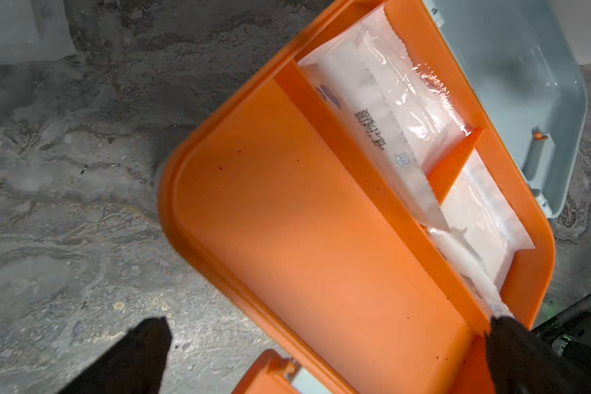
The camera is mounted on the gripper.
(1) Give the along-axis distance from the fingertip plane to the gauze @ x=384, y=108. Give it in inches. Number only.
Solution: 3.2
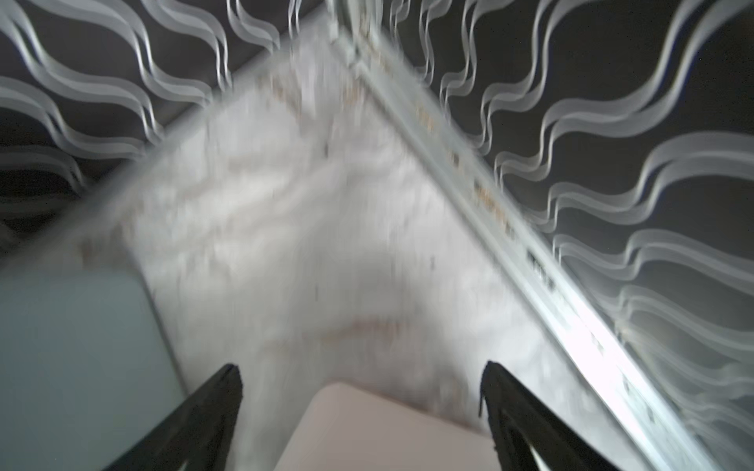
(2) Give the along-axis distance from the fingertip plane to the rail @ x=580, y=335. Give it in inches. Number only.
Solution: 3.3
